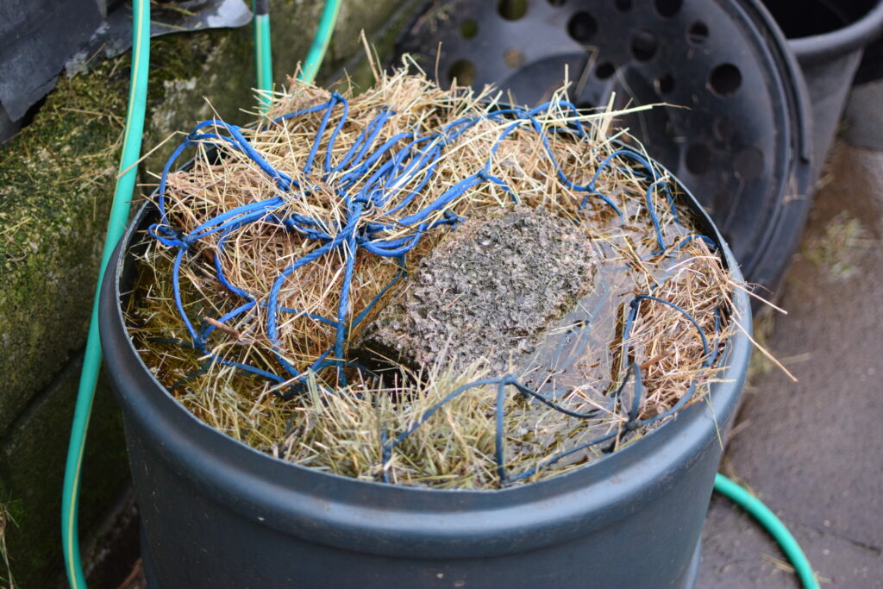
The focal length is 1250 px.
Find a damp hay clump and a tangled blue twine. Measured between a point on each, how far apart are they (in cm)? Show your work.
Damp hay clump: pixel (360, 240), depth ≈ 110.9 cm
Tangled blue twine: pixel (377, 238), depth ≈ 112.6 cm
Difference across the image ≈ 1.4 cm
Depth difference = 112.6 − 110.9 = 1.7 cm
Straight-line distance = √(difference across the image² + depth difference²) = √(1.4² + 1.7²) = 2.2 cm
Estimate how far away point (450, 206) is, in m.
1.168
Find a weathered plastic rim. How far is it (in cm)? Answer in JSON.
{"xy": [400, 504], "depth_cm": 92.6}
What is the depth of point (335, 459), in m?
0.978
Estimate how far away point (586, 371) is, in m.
1.068
